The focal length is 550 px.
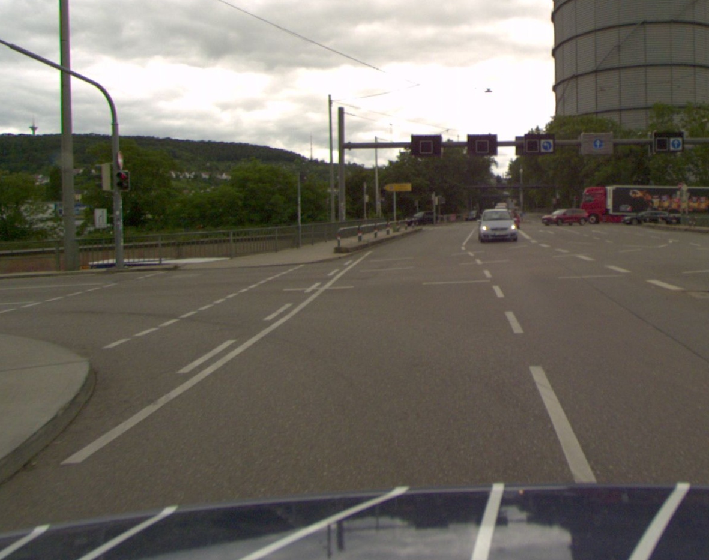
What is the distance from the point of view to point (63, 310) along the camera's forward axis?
1311cm

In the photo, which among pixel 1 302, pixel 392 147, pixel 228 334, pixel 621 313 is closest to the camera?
pixel 621 313

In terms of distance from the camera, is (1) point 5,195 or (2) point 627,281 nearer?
(2) point 627,281

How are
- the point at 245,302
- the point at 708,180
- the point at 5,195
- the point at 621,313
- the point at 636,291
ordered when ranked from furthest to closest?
the point at 5,195 > the point at 708,180 > the point at 245,302 > the point at 636,291 > the point at 621,313

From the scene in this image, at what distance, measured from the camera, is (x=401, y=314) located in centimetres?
946

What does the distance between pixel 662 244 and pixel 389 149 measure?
17.4 m

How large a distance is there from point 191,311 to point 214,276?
639 centimetres

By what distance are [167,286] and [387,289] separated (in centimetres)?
654

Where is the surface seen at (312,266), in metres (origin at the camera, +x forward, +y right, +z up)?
(19.33, -1.17, 0.51)

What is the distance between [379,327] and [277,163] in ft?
207

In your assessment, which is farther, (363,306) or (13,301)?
(13,301)

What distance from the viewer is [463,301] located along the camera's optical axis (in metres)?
10.2

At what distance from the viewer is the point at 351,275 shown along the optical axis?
15.6 m

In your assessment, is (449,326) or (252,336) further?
(252,336)

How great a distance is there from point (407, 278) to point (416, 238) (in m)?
18.8

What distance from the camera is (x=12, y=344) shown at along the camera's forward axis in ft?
32.6

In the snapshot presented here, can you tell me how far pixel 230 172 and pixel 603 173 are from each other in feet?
139

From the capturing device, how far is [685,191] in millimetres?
42571

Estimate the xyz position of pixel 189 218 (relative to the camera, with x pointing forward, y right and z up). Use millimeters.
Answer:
(66550, -16978, 7135)

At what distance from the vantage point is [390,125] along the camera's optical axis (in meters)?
32.7

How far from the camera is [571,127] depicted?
68.7 metres

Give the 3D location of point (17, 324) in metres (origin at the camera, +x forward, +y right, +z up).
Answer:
(11.77, -5.64, -0.67)

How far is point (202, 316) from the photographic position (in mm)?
10964
